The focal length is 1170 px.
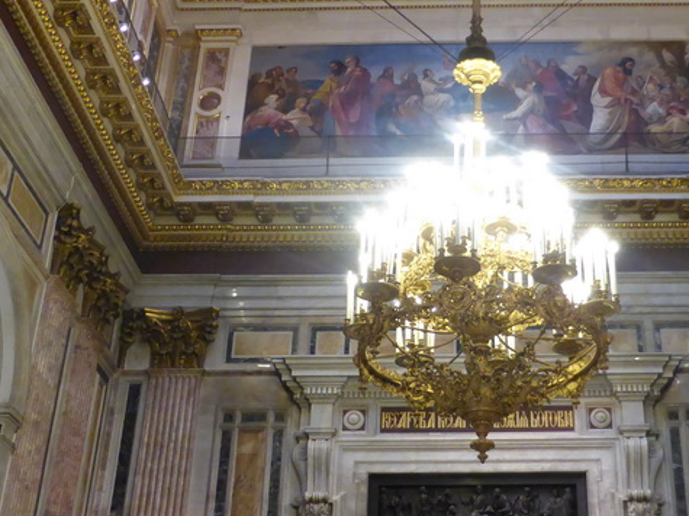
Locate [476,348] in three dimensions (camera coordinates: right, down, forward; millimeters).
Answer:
(650, 445, 5731)

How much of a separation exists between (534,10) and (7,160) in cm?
545

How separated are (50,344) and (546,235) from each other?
412cm

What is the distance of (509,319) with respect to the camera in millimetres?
5764

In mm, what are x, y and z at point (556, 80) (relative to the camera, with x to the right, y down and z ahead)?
(1971, -1656, 10792)

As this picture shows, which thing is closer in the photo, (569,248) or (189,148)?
(569,248)

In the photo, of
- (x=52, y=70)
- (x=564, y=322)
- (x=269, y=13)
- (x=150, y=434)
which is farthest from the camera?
(x=269, y=13)

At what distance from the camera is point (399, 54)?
1116 cm

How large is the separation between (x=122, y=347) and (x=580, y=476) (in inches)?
154

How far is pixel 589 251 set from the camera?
5.87 metres

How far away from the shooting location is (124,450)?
959cm

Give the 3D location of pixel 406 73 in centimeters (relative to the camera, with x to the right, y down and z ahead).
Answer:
(59, -174, 1103)

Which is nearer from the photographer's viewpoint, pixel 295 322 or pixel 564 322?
pixel 564 322

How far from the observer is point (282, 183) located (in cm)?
995

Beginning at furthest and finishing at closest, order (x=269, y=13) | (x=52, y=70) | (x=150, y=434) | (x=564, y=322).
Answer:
1. (x=269, y=13)
2. (x=150, y=434)
3. (x=52, y=70)
4. (x=564, y=322)

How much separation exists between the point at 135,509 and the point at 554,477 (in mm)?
3312

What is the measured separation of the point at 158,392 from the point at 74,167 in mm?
2017

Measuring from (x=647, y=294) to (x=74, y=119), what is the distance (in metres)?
4.80

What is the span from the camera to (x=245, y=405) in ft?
32.1

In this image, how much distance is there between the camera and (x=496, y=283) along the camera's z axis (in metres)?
5.83

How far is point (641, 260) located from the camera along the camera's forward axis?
9933mm

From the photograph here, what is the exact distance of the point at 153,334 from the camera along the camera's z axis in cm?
994
